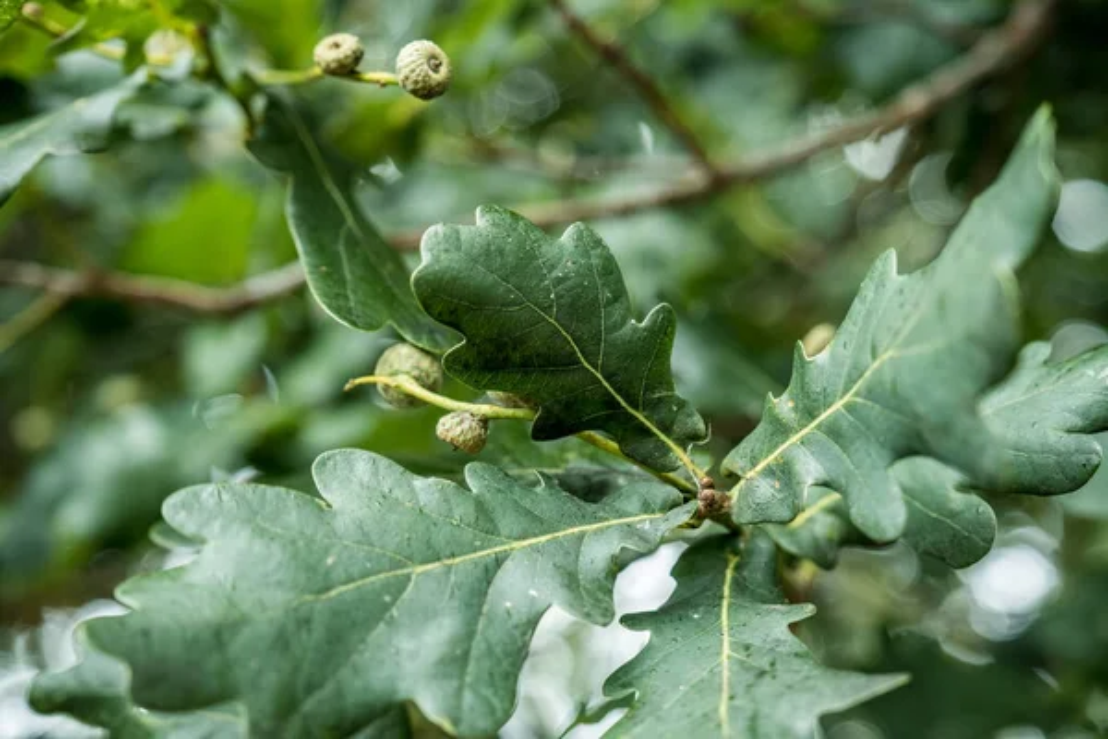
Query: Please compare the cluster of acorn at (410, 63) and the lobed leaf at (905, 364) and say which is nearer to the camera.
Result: lobed leaf
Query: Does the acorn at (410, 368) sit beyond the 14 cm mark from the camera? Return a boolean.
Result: true
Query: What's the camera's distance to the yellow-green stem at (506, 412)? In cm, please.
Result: 28
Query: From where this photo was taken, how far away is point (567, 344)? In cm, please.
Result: 27
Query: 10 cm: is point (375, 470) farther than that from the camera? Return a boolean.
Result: true
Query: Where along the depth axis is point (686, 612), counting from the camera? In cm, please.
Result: 27
